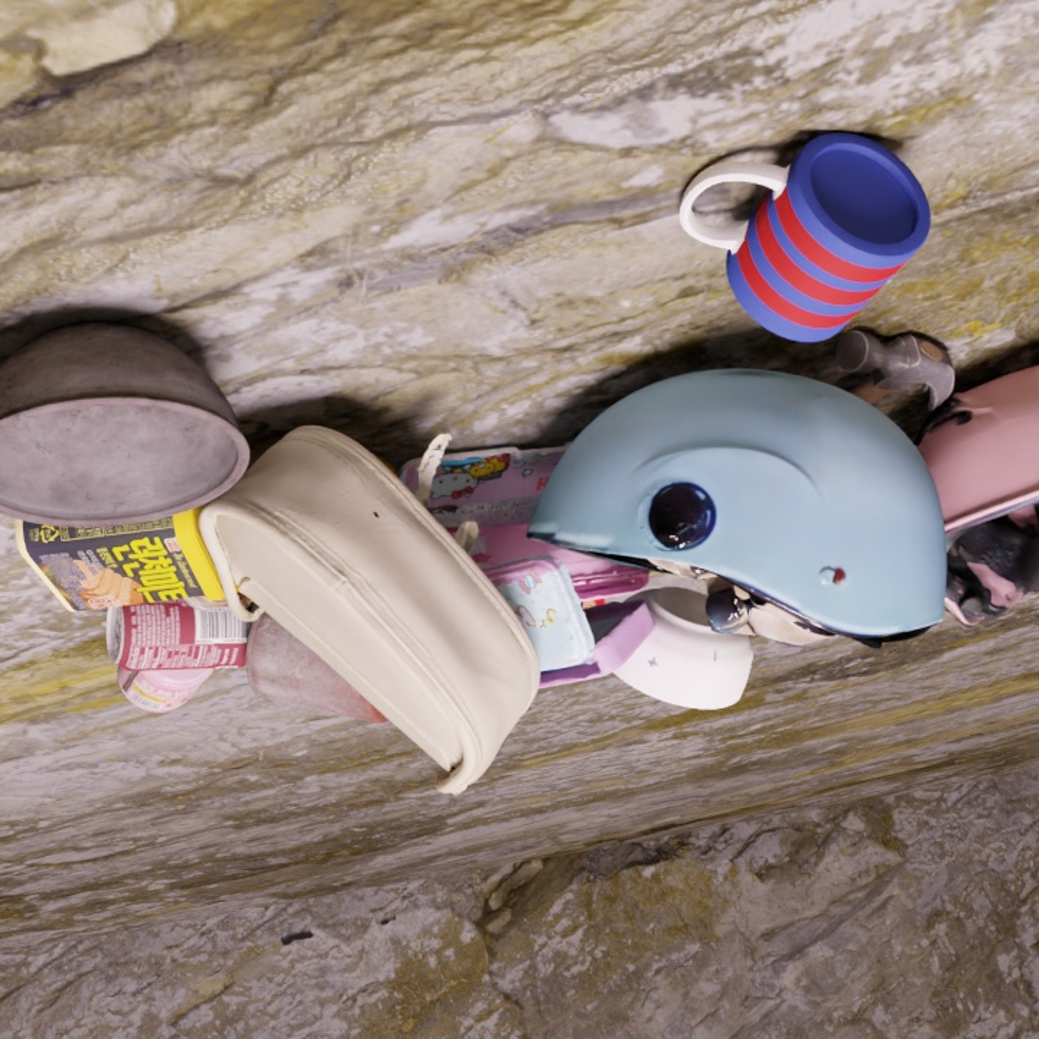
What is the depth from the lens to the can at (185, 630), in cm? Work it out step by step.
Opposite edges: (106, 637), (248, 632)
Physical span parallel to the image plane ≈ 11.0 cm
Span in the image = √((248 - 106)² + (637 - 632)²) = 142 px
Focal length ≈ 1320 px
Depth = focal length · physical span / span in the image = 1320 · 11.0 / 142 = 102.3 cm
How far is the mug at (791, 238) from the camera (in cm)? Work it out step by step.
Opposite edges: (736, 298), (908, 167)
Physical span parallel to the image plane ≈ 10.9 cm
Span in the image = √((908 - 736)² + (298 - 167)²) = 216 px
Depth = focal length · physical span / span in the image = 1320 · 10.9 / 216 = 66.6 cm
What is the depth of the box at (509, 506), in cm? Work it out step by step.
Opposite edges: (477, 449), (585, 606)
Physical span parallel to the image plane ≈ 13.9 cm
Span in the image = √((585 - 477)² + (606 - 449)²) = 191 px
Depth = focal length · physical span / span in the image = 1320 · 13.9 / 191 = 96.1 cm
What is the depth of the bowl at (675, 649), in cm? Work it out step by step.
Opposite edges: (625, 659), (738, 702)
Physical span parallel to the image plane ≈ 8.5 cm
Span in the image = √((738 - 625)² + (702 - 659)²) = 121 px
Depth = focal length · physical span / span in the image = 1320 · 8.5 / 121 = 92.7 cm
